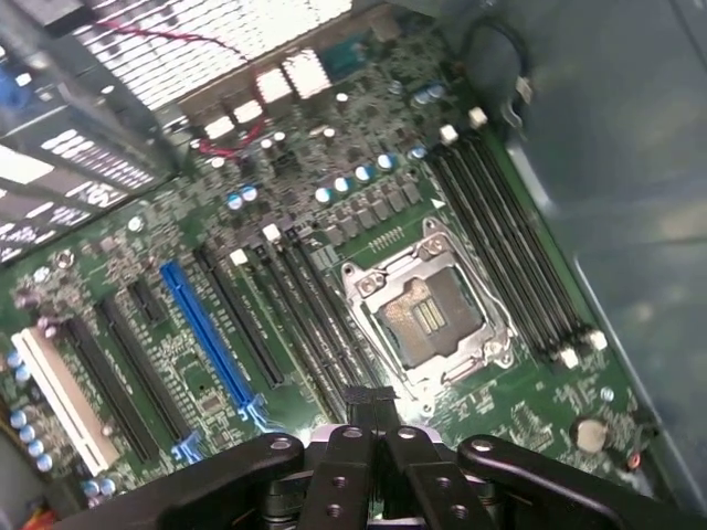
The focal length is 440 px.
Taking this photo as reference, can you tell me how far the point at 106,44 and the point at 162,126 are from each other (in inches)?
2.84

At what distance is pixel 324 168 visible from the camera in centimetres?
25.7

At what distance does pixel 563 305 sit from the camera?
10.39 inches

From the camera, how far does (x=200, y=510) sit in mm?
80

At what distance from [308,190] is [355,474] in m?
0.193

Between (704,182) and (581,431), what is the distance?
17.1 cm

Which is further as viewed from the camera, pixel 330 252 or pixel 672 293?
pixel 330 252

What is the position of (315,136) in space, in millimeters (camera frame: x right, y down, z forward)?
(-22, -78, 255)

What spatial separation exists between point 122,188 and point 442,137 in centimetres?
17.6

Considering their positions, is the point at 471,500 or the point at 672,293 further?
the point at 672,293

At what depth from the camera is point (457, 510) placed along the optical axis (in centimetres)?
7.4

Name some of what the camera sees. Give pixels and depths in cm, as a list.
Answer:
- open processor socket [430, 316]: 25.8 cm
- matching bank [508, 253]: 26.2 cm
- motherboard [333, 200]: 25.6 cm

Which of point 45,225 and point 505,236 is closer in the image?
point 45,225

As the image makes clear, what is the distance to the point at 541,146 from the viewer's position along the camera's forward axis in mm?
239

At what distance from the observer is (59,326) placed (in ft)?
0.774

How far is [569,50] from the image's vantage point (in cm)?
18.1

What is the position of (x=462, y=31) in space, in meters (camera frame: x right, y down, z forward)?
(0.061, -0.132, 0.239)

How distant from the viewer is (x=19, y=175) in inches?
6.50
